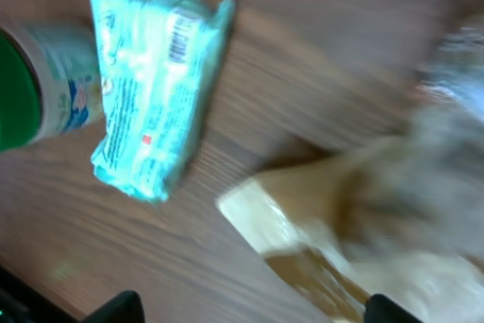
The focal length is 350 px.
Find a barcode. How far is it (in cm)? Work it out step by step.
Pixel: (185, 22)
Endpoints: (174, 62), (186, 17)
Span in pixels = sqrt((186 - 174)^2 + (62 - 17)^2) = 47 px
Real span: about 2.1 cm
Depth = focal length * real span / span in pixels = 350 * 2.1 / 47 = 15.6 cm
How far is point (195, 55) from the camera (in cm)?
16.2
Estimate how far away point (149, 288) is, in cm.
29.0
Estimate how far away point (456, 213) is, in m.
0.16
